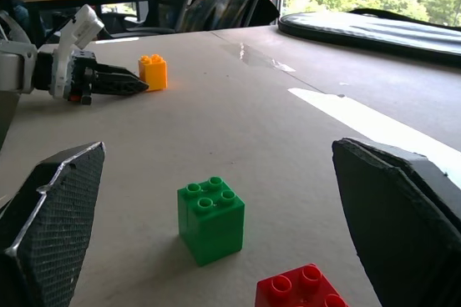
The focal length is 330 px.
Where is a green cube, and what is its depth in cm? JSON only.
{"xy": [210, 208], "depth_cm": 19.1}
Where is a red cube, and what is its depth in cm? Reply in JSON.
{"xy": [299, 291], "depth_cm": 14.3}
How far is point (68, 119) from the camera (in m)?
0.387
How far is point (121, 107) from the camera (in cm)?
41.6
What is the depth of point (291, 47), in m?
0.656
